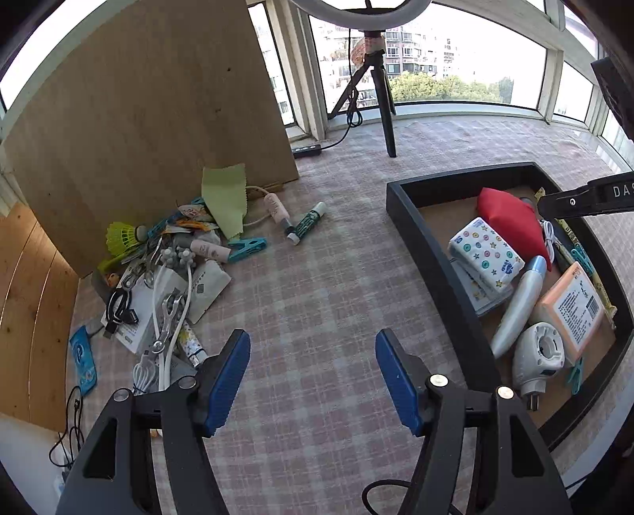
[request] Please tell me the depth of the tripod at pixel 380,99 as seen from the camera. In cm, please. Reply in plain English.
[reply] Somewhere near 31.6 centimeters.
[request] Please tell me the depth of the wooden board at pixel 158,118 as seen from the camera. In cm, please. Reply in plain English.
[reply] Somewhere near 24.8 centimeters.
[request] Please tell me the depth of the red pouch at pixel 511,221 as seen from the camera. In cm, please. Reply in plain English.
[reply] Somewhere near 20.9 centimeters.
[request] Please tell me the depth of the power strip at pixel 307,150 as seen from the camera. In cm, please. Reply in plain English.
[reply] Somewhere near 40.1 centimeters.
[request] Please tell me the depth of the black tray at pixel 419,237 as seen from the camera. In cm, please. Reply in plain English.
[reply] Somewhere near 23.5 centimeters.
